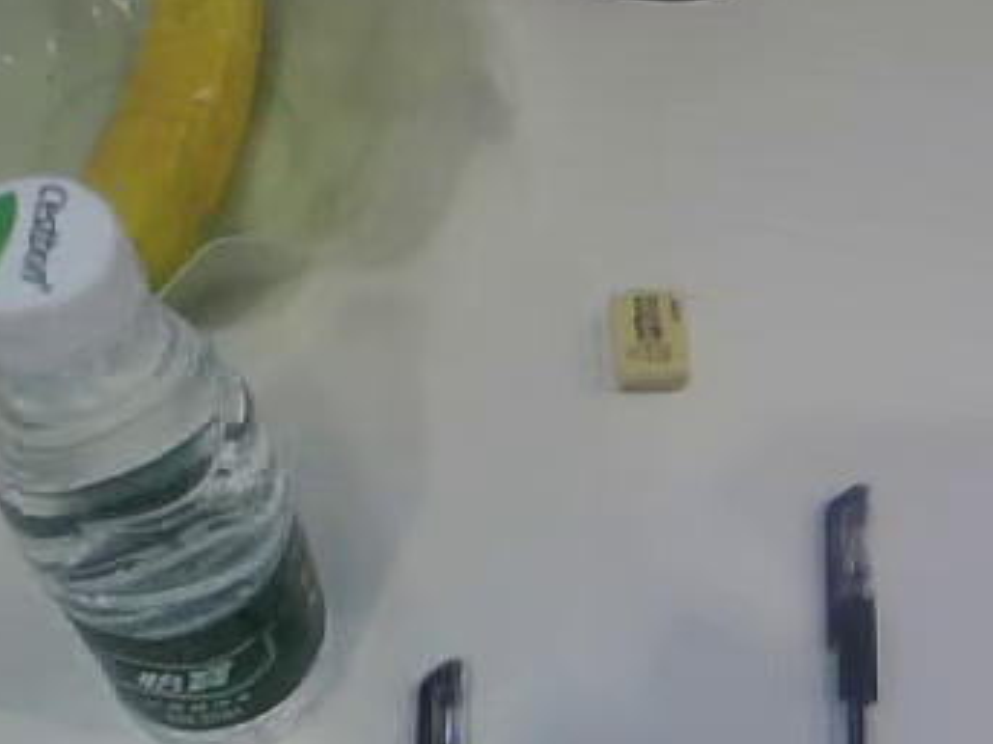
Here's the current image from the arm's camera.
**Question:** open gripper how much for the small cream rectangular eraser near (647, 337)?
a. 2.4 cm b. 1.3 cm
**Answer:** a

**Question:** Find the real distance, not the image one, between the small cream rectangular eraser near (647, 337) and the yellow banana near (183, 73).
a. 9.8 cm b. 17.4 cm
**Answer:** b

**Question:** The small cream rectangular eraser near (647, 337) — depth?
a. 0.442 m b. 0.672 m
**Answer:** a

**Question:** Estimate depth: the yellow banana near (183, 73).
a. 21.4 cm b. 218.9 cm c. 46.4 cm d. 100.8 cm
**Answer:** c

